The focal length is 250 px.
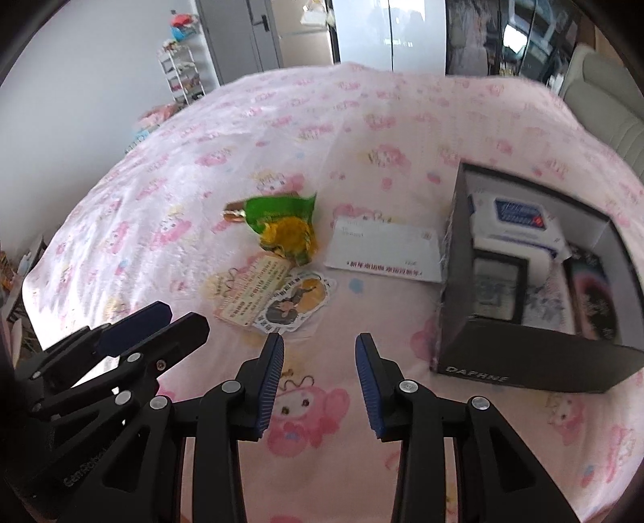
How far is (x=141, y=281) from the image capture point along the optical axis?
302mm

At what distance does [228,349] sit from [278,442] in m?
0.11

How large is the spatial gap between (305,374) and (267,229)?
0.18 metres

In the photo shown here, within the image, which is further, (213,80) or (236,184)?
(213,80)

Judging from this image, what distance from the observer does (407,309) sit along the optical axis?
0.830 ft

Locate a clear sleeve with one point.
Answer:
(293,302)

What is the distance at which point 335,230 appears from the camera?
0.32 meters

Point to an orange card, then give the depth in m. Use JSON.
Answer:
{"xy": [252, 295], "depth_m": 0.284}

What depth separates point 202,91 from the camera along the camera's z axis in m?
1.85

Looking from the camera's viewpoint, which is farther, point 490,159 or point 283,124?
point 283,124

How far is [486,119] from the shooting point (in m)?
0.52

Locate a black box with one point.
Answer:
(535,357)

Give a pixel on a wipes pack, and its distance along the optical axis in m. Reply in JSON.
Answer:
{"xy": [514, 215], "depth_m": 0.234}

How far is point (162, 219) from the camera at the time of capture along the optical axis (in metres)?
0.38

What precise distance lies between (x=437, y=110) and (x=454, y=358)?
0.73 m

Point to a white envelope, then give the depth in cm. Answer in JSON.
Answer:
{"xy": [384, 253], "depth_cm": 29.6}

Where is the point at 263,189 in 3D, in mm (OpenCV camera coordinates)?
(-94, -146, 396)

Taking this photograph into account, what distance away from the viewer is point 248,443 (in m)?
0.18

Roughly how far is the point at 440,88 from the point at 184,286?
108.9 cm

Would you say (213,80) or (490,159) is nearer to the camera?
(490,159)

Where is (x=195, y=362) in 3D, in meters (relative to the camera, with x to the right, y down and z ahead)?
(-0.134, 0.094, 0.233)

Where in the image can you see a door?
(362, 36)

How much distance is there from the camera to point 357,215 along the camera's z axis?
342mm
